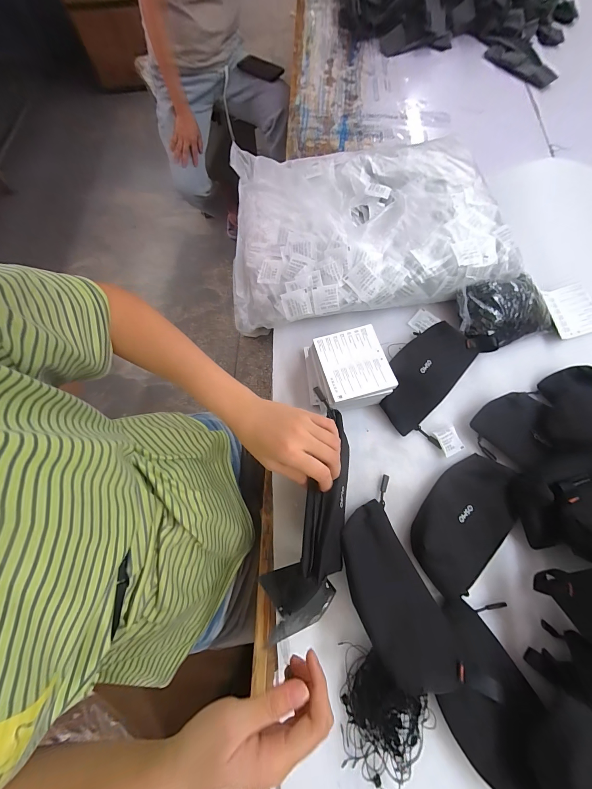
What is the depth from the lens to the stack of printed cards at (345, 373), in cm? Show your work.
Opposite edges: (310, 400), (396, 378)
True size parallel to the image plane ≈ 13.2 cm
Apparent size = √((396 − 310)² + (400 − 378)²) = 89 px
Focal length ≈ 300 px
Depth = focal length × true size / apparent size = 300 × 13.2 / 89 = 44.5 cm
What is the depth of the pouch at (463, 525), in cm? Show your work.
Opposite edges: (509, 468), (432, 584)
True size parallel to the image plane ≈ 18.1 cm
Apparent size = √((509 − 432)² + (584 − 468)²) = 139 px
Depth = focal length × true size / apparent size = 300 × 18.1 / 139 = 39.1 cm
